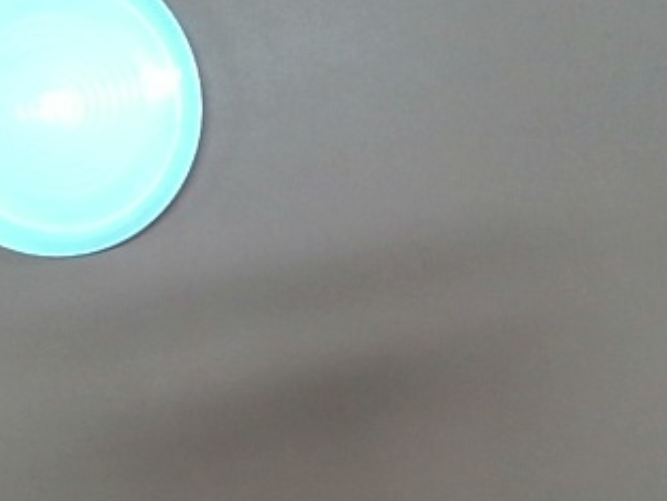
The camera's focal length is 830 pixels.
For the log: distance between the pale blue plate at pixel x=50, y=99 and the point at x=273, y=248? Straight line: 17.1 cm.
